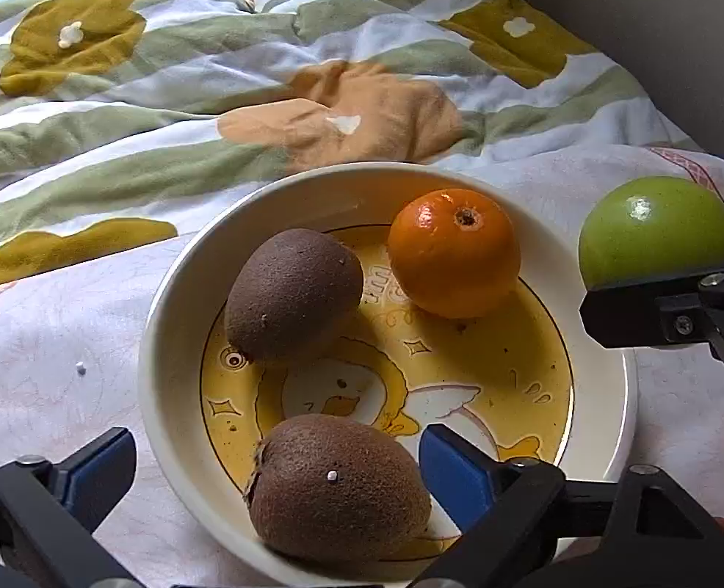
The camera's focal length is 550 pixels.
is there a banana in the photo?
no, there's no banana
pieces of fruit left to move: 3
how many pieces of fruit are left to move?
3 pieces
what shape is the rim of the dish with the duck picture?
it's round.
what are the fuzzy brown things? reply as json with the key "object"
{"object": "kiwi"}
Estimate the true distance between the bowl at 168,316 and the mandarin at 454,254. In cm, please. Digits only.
11.6
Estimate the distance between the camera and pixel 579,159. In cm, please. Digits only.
33.5
